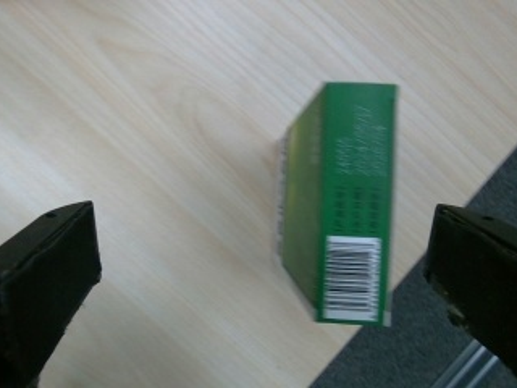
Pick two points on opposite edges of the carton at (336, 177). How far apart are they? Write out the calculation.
Real size ~ 9.0 cm
Endpoints: (333, 322), (339, 83)
Size in the image = sqrt((339 - 333)**2 + (322 - 83)**2) = 239 px
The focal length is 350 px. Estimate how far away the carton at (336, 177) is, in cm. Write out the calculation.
Depth = focal length * real size / size in the image = 350 * 9.0 / 239 = 13.2 cm
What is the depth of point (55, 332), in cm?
7.3
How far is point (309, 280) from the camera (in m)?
0.146
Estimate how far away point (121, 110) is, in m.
0.271
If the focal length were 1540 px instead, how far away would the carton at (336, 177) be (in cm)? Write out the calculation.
Depth = focal length * real size / size in the image = 1540 * 9.0 / 239 = 58.0 cm
